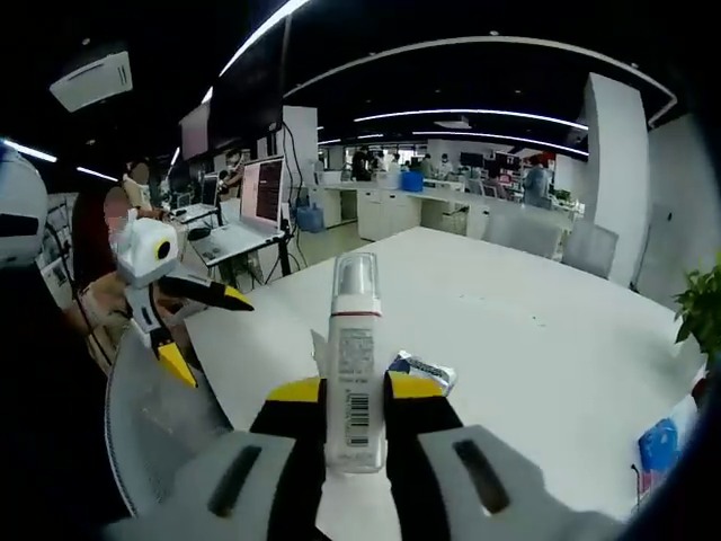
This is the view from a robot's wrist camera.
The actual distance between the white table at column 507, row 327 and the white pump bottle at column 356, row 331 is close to 0.49 meters.
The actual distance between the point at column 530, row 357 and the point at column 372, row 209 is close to 2.88 meters.
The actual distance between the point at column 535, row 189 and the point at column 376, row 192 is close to 2.56 meters.
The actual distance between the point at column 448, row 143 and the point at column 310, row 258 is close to 4.52 meters.
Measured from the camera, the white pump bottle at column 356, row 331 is 0.11 meters away.
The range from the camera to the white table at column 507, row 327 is 0.45 meters.
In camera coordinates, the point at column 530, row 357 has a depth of 0.36 meters.
